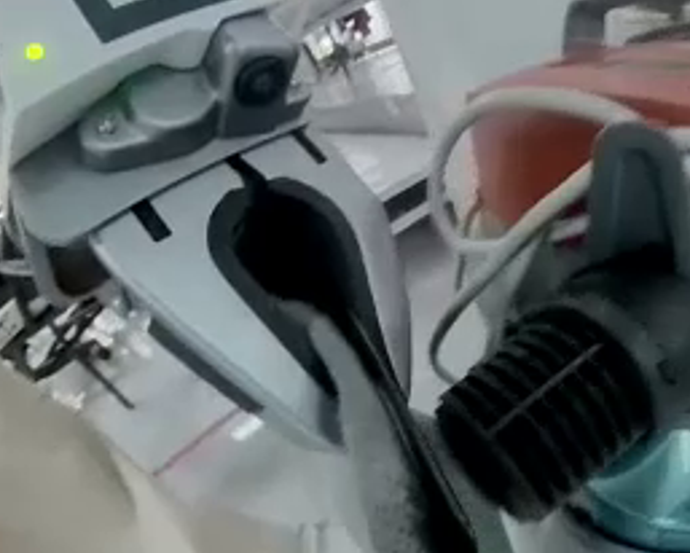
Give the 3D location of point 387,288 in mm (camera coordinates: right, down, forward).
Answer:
(16, 4, 151)

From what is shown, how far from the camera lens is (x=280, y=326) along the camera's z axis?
127 millimetres

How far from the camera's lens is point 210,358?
11.8 centimetres

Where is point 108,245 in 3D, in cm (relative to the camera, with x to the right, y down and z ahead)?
(-6.8, -1.1, 11.7)

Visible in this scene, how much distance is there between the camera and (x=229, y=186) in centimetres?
13.9

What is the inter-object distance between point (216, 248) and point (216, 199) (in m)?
0.016

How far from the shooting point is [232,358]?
11.7 cm

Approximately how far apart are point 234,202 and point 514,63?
65.9cm

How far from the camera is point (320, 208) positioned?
0.524 feet

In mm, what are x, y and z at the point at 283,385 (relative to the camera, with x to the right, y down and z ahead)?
(-19, 31, 118)

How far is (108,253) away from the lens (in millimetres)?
117

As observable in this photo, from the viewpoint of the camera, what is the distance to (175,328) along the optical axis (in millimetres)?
116

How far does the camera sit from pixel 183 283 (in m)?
0.120

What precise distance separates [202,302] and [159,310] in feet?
0.040

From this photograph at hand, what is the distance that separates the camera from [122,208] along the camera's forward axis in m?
0.120
